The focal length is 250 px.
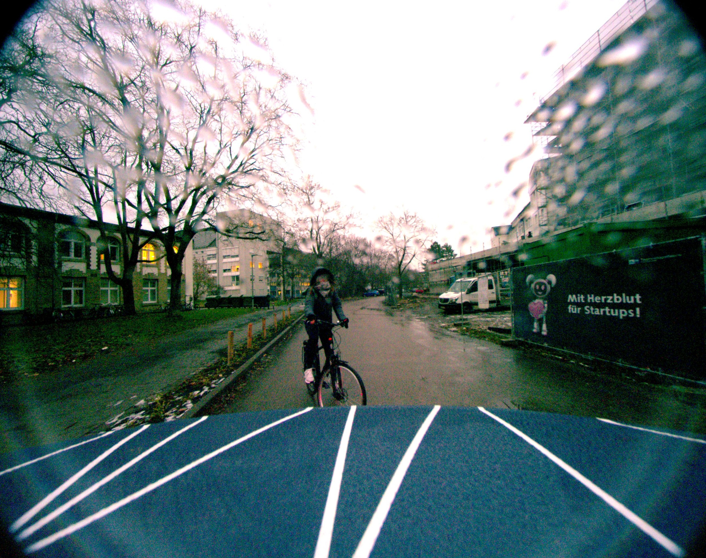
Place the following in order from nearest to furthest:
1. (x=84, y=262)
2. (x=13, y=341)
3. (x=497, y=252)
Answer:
1. (x=13, y=341)
2. (x=84, y=262)
3. (x=497, y=252)

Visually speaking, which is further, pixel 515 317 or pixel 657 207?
pixel 657 207

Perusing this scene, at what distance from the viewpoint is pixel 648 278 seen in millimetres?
3562

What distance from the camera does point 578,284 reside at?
460cm

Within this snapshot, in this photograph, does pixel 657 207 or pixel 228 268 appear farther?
pixel 228 268

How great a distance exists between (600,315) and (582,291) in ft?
1.73

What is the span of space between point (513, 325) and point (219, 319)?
1420cm

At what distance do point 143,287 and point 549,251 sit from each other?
29465 mm

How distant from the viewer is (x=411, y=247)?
2937 cm

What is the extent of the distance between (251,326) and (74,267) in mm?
18382

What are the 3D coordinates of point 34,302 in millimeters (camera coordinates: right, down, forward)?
(-21621, 1374, 16733)

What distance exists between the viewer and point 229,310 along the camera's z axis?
21173 mm

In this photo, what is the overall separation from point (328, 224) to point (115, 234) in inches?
726

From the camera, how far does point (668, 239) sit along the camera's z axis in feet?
17.0

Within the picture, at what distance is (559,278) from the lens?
4.98m

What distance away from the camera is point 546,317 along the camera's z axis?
5.35 m

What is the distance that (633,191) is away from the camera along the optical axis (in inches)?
786

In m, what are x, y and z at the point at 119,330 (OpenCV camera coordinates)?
(-10.27, 2.10, 10.85)

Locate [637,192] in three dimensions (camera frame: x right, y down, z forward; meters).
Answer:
(22.64, -7.10, 19.84)

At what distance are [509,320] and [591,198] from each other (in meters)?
23.6

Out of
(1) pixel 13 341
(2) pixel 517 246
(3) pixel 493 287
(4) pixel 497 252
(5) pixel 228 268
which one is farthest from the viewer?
(5) pixel 228 268

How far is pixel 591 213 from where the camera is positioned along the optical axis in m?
22.7

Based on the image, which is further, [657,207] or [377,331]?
[657,207]
